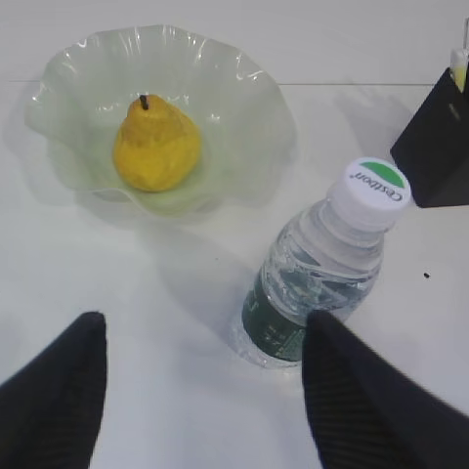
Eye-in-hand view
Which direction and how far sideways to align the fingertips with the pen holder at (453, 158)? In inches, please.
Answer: 8.2 in right, approximately.
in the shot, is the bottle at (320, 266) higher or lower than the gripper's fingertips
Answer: The bottle at (320, 266) is higher in the shot.
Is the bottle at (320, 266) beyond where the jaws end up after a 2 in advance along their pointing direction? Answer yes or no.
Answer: yes
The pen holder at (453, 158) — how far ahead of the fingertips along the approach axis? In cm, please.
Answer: Approx. 29.5 cm.
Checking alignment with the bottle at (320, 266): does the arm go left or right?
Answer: Hmm, right.
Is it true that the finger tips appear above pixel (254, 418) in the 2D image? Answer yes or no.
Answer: Yes.
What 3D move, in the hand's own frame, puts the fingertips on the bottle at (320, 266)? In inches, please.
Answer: It's 2.3 in right, 1.3 in down and 4.7 in forward.
